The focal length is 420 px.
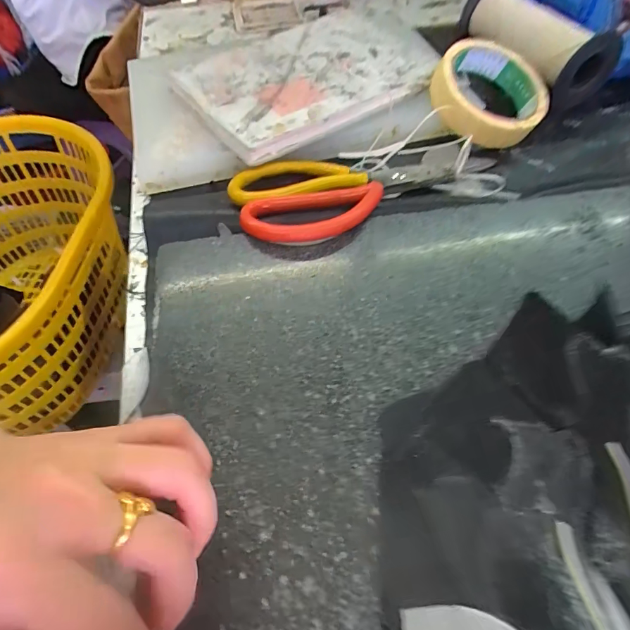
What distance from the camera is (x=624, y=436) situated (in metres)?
0.151

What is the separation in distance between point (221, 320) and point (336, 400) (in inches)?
3.32

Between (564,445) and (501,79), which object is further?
(501,79)

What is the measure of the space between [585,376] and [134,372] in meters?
0.234

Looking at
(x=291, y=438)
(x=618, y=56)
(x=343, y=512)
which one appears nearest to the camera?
(x=343, y=512)

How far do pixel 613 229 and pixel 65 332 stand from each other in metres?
0.692

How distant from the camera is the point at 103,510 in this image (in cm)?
12.5

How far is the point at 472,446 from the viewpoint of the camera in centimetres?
18.1

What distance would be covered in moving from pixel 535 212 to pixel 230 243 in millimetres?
211

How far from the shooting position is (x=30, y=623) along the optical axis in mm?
108

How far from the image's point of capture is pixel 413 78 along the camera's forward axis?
39.8 centimetres

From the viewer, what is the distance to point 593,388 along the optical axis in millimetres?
166

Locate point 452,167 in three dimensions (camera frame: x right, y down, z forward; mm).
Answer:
(105, -114, 351)

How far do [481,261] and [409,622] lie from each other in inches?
8.20

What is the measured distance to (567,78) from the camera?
395mm

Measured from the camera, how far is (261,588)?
16.8 cm

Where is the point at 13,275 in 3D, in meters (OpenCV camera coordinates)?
(-0.747, -0.096, 0.997)

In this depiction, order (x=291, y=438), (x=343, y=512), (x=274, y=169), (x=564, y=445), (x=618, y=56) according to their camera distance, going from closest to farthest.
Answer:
1. (x=564, y=445)
2. (x=343, y=512)
3. (x=291, y=438)
4. (x=274, y=169)
5. (x=618, y=56)

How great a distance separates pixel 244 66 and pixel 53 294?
430 mm

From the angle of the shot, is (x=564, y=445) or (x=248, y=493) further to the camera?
(x=248, y=493)

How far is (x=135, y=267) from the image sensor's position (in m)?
0.305

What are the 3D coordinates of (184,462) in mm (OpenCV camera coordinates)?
(-47, 53, 145)

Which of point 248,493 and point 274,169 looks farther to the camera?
point 274,169
